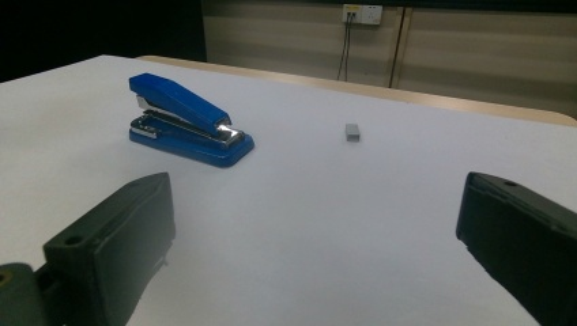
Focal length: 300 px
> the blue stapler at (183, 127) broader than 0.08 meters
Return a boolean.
false
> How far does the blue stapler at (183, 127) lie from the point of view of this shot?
0.284 meters
